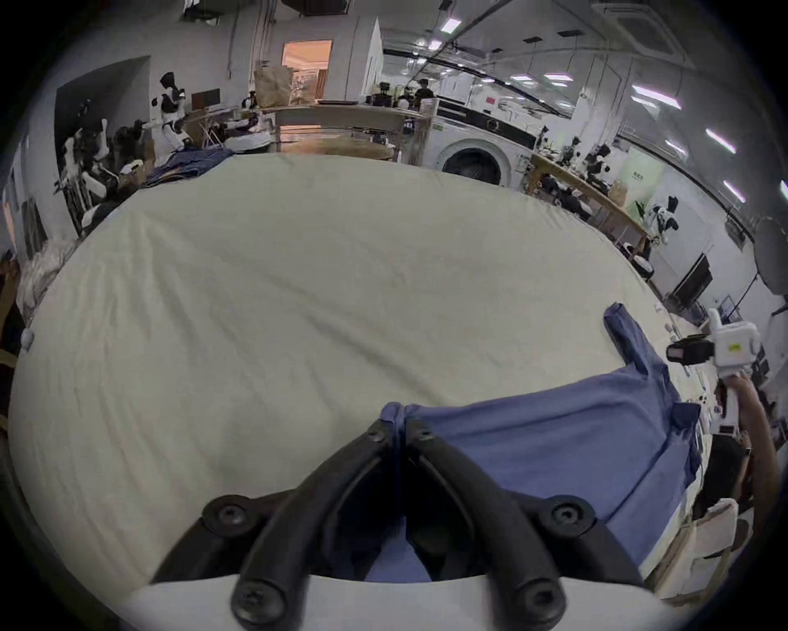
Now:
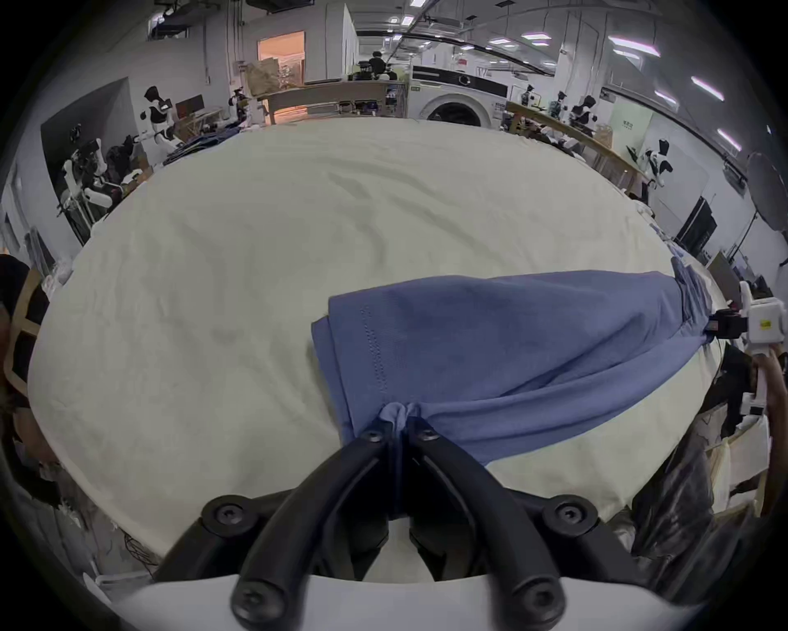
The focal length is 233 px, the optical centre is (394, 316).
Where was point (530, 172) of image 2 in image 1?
[572, 301]
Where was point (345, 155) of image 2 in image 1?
[339, 282]
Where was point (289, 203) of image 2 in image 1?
[251, 443]
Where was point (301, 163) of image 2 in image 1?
[271, 296]
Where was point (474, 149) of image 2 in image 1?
[511, 256]
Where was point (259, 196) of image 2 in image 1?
[207, 395]
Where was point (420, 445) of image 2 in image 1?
on the gripper
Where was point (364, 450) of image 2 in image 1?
on the gripper
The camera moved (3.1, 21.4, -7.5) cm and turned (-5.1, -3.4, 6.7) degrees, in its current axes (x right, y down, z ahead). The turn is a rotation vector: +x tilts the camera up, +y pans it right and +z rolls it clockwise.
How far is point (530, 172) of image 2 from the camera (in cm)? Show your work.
Same point in image 1: (572, 301)
Lens distortion: too large to triangulate
Estimated depth ≈ 37.8 cm
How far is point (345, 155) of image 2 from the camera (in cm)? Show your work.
Same point in image 1: (339, 282)
Lens distortion: too large to triangulate
Estimated depth ≈ 32.3 cm
